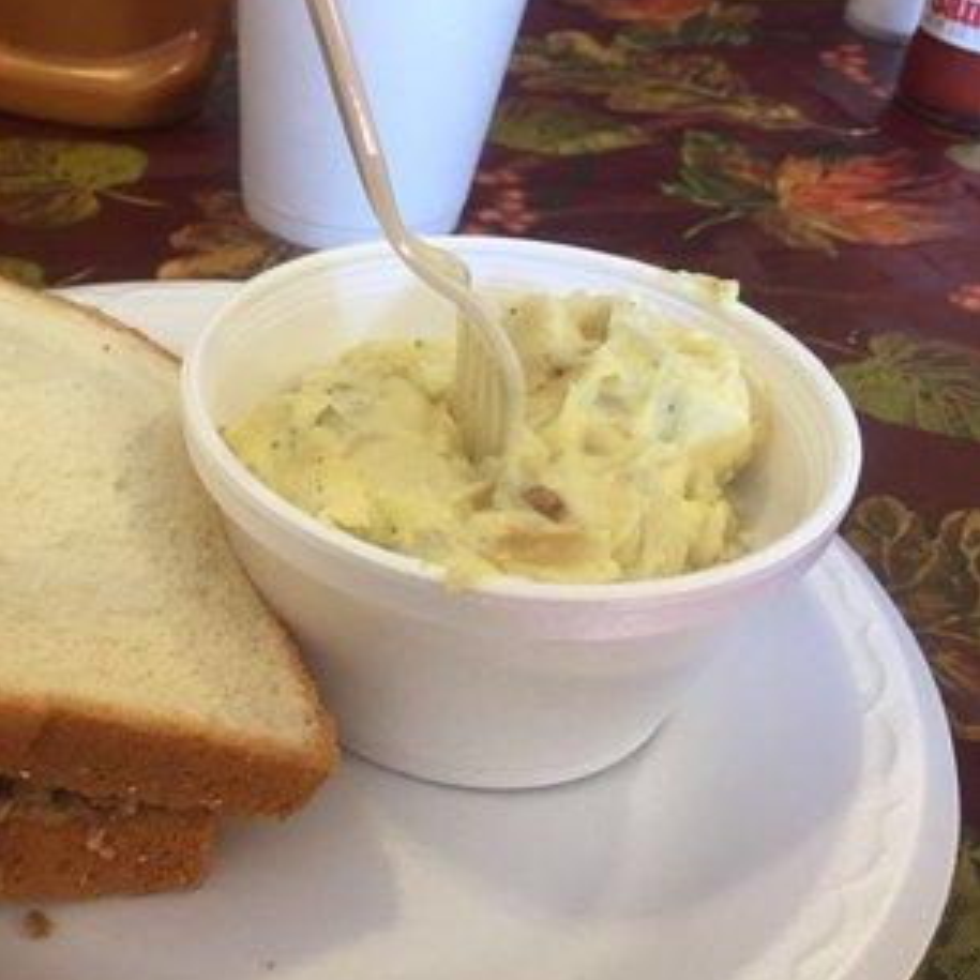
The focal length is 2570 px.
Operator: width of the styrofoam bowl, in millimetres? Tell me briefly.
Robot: Somewhere near 99 mm.
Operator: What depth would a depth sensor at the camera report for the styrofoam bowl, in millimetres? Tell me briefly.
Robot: Approximately 391 mm.
